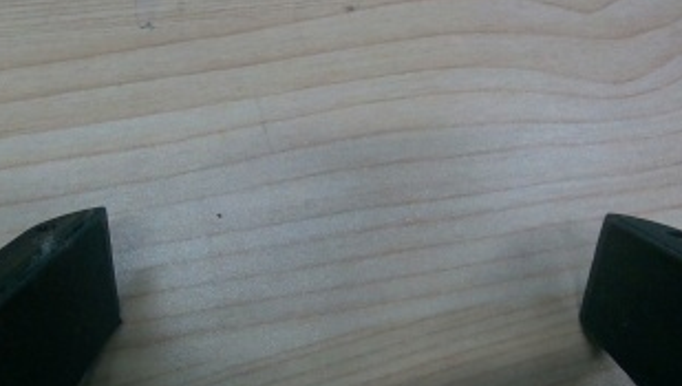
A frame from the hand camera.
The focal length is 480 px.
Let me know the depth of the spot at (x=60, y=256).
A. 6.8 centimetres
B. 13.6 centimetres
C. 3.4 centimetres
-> A
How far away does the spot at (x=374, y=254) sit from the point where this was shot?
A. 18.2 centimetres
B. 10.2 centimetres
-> B
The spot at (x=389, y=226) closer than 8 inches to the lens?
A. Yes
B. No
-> A
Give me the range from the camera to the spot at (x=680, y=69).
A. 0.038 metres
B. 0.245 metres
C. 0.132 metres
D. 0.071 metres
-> C
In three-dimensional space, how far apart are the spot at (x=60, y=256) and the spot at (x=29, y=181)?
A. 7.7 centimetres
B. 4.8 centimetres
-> B
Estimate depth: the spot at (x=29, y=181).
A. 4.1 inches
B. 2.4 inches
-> A
